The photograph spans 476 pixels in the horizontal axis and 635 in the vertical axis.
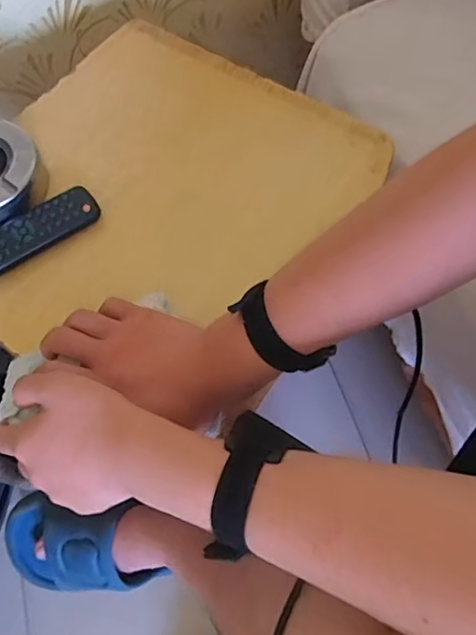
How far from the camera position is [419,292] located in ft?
1.03

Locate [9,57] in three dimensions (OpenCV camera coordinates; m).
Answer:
(-0.327, -0.373, 0.734)

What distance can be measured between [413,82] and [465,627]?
563 millimetres

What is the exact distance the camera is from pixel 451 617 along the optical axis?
0.24m

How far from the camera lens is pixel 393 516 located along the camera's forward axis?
10.54 inches

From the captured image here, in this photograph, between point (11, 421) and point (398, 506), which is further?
point (11, 421)

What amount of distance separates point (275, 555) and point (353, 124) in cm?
43.1

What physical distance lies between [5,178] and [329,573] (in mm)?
422

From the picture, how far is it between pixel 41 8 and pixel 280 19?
35.9 centimetres

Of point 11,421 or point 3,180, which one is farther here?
point 3,180

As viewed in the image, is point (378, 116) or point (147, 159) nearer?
point (147, 159)

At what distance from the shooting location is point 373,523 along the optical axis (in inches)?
10.59

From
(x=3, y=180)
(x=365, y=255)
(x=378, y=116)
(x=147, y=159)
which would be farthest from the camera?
(x=378, y=116)

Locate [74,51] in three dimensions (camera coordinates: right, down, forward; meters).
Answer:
(-0.238, -0.388, 0.749)

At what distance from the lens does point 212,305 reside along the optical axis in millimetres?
543

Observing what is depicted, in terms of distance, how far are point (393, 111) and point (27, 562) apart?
68.3cm

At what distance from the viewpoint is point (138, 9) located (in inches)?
28.45

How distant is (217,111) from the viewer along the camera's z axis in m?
0.56

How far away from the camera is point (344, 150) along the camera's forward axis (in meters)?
0.54

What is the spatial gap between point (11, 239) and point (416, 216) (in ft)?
1.18

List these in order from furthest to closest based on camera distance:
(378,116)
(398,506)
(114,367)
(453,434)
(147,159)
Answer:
(453,434), (378,116), (147,159), (114,367), (398,506)

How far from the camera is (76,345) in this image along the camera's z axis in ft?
1.33

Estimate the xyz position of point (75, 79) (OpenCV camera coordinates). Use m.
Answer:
(-0.188, -0.277, 0.597)
